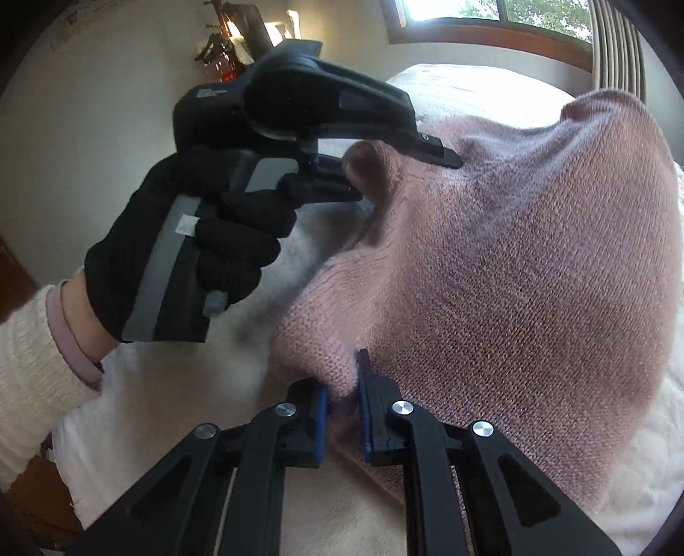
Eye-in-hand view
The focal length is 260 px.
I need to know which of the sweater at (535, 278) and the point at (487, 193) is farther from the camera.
Looks like the point at (487, 193).

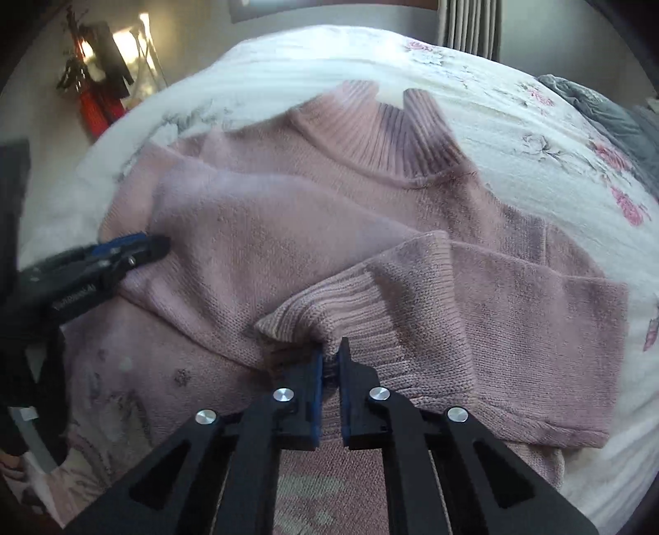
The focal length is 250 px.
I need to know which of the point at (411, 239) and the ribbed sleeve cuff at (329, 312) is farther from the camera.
Looks like the point at (411, 239).

